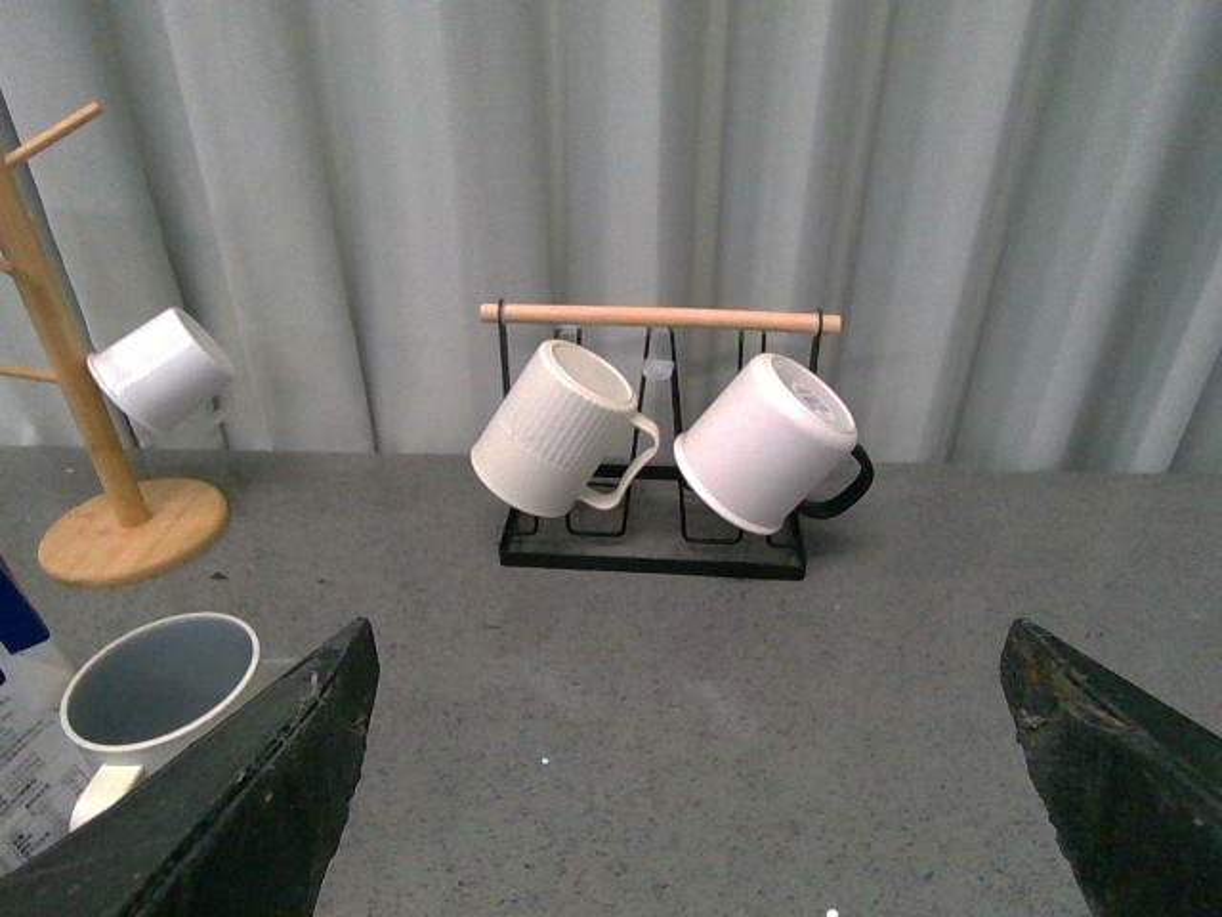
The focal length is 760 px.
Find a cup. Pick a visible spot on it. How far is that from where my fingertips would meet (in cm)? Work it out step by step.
Where the fingertips would meet: pixel (671, 638), depth ~ 10.0 cm
Cup: pixel (566, 411), depth ~ 47.9 cm
Ahead = object depth - fingertip depth = 47.9 - 10.0 = 37.9 cm
Right of the fingertips ~ -3.7 cm
Down from the fingertips ~ -5.8 cm
Distance = sqrt(ahead**2 + right**2 + down**2) = sqrt(37.9**2 + (-3.7)**2 + (-5.8)**2) = 38.5 cm
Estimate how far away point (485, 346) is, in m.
0.57
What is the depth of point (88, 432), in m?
0.55
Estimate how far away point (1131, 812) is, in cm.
7.7
